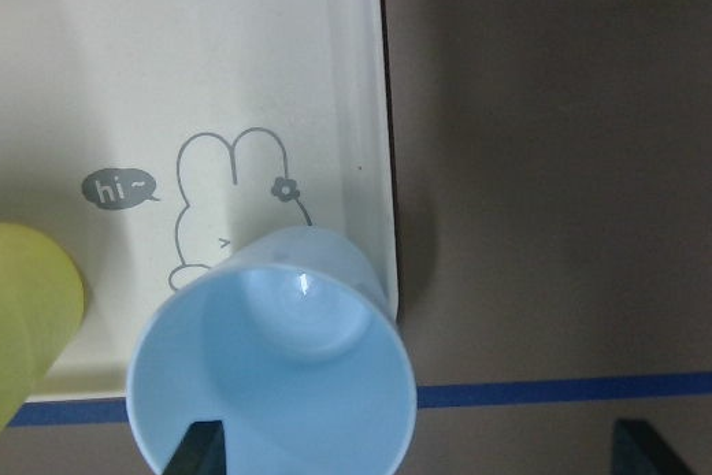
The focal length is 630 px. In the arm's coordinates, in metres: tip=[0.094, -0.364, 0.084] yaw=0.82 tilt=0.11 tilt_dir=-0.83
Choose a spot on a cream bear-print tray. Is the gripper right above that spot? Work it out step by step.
Cream bear-print tray: pixel (208, 39)
Going straight down, the gripper lands at: (409, 304)
Gap right in the image ≈ -0.071 m
Gap up in the image ≈ 0.102 m
Image right, in the arm's axes = (cos(yaw), sin(yaw)) = (cos(0.82), sin(0.82)) = (0.682, 0.731)
Image up, in the arm's axes = (-sin(yaw), cos(yaw)) = (-0.731, 0.682)
Move = gap right × image right + gap up × image up = -0.071 × (0.682, 0.731) + 0.102 × (-0.731, 0.682) = (-0.123, 0.018) m
Goal = tip + move = (0.094, -0.364) + (-0.123, 0.018) = (-0.029, -0.346) m
Distance to move = √((-0.123)² + 0.018²) = 0.124 m
Lined up (within 0.02 m)? 0.124 ≥ 0.02, so no
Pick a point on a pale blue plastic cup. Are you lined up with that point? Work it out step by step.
Pale blue plastic cup: pixel (270, 381)
Going straight down, the gripper lands at: (409, 304)
Gap right in the image ≈ -0.051 m
Gap up in the image ≈ -0.017 m
Image right, in the arm's axes = (cos(yaw), sin(yaw)) = (cos(0.82), sin(0.82)) = (0.682, 0.731)
Image up, in the arm's axes = (-sin(yaw), cos(yaw)) = (-0.731, 0.682)
Move = gap right × image right + gap up × image up = -0.051 × (0.682, 0.731) + (-0.017) × (-0.731, 0.682) = (-0.022, -0.049) m
Goal = tip + move = (0.094, -0.364) + (-0.022, -0.049) = (0.072, -0.413) m
Distance to move = √((-0.022)² + (-0.049)²) = 0.054 m
Lined up (within 0.02 m)? 0.054 ≥ 0.02, so no
